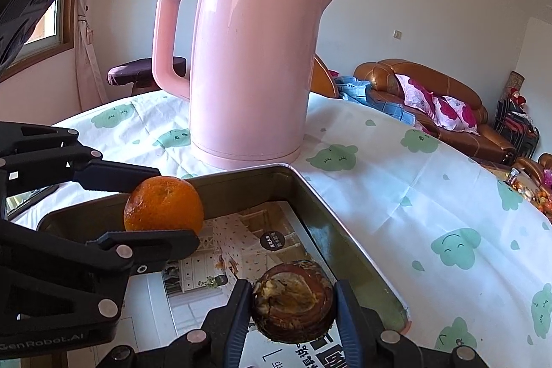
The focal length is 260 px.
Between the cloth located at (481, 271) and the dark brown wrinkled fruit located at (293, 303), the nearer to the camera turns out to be the dark brown wrinkled fruit.
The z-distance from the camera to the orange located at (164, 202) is 122 millimeters.
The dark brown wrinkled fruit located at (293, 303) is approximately 35 millimeters in width.
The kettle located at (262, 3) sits 161 millimeters from the camera.
